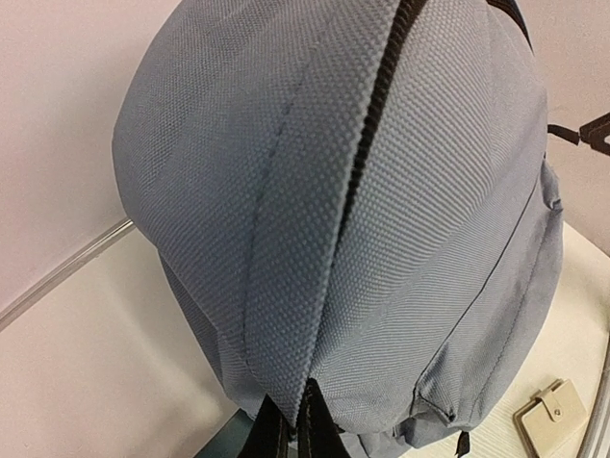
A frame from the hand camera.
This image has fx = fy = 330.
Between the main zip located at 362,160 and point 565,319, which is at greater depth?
point 565,319
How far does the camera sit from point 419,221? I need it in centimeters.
6.7
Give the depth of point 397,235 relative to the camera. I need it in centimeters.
6.5
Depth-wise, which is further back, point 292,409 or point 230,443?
point 230,443
